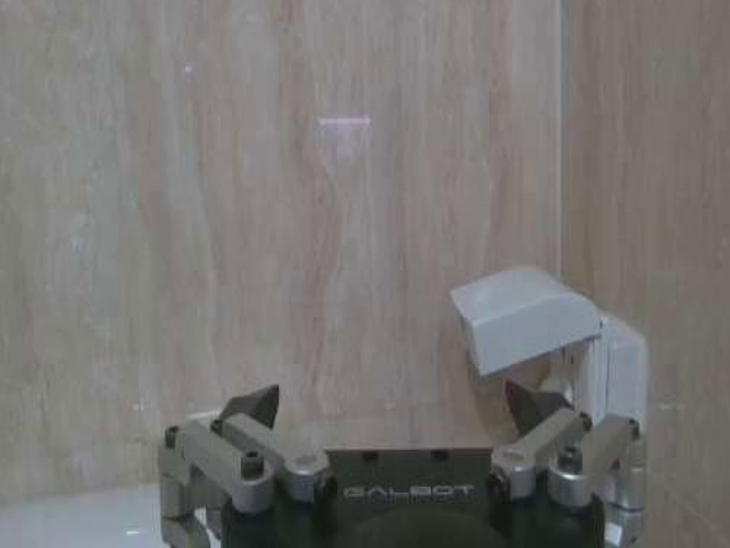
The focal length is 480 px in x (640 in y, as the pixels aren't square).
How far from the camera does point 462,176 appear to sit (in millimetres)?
460

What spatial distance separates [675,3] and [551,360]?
0.235 m

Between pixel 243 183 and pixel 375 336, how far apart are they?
17.2 cm

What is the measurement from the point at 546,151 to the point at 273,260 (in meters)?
0.284

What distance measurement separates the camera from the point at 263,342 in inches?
18.42

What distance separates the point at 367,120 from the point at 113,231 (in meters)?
0.254

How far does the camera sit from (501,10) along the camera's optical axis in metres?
0.435

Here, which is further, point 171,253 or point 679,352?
point 171,253

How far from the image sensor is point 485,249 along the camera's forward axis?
473 millimetres

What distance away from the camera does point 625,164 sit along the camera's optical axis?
0.410 metres

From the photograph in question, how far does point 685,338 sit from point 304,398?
1.102ft

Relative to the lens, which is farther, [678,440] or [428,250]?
[428,250]

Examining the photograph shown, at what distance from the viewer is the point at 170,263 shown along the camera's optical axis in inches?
17.81

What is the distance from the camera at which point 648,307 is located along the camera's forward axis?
38.5 centimetres

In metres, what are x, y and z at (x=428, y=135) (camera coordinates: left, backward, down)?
(-0.062, -0.451, -0.102)

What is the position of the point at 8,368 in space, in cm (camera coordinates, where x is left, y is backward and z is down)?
(34.4, -45.5, 6.8)

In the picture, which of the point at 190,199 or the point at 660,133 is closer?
the point at 660,133

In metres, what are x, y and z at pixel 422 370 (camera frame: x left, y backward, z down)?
(-0.059, -0.481, 0.074)

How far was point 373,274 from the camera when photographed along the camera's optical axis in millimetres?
467

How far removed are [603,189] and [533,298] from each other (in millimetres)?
131

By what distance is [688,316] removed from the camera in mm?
341
